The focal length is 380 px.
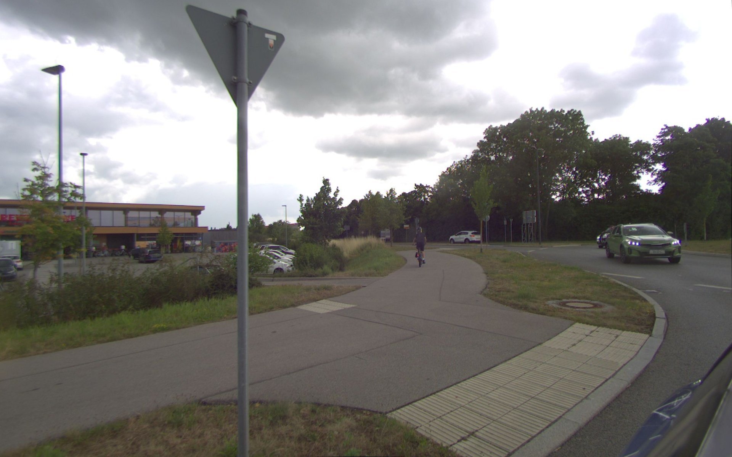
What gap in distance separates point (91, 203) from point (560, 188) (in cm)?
6744

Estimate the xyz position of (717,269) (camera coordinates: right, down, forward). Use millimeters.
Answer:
(10998, 1352, 11666)

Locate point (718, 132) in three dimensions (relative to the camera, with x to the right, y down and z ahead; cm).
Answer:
(4285, -1064, 4544)

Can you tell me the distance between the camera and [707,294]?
801cm

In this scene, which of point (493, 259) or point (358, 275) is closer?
point (358, 275)

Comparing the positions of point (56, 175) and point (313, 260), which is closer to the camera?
point (56, 175)

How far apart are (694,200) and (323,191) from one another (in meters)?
42.2

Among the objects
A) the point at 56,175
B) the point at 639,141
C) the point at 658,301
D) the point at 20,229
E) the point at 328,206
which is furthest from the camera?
the point at 639,141

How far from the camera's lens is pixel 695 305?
6876mm

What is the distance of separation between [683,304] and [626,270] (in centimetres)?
584

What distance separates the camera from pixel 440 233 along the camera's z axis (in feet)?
205

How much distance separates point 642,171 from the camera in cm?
5078

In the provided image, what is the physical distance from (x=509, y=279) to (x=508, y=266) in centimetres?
372

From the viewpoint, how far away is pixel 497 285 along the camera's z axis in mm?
9292

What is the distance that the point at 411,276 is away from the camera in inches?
462

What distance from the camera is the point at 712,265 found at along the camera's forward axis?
12.7 m

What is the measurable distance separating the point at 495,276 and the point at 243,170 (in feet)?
33.8

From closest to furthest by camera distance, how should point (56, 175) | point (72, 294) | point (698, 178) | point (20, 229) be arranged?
point (72, 294), point (20, 229), point (56, 175), point (698, 178)

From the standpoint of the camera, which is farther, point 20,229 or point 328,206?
point 328,206

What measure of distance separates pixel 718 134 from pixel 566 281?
4794cm

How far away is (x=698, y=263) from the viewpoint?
43.9ft

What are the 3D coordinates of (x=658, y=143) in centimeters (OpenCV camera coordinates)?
(3468, -908, 4410)

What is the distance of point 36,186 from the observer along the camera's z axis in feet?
31.0
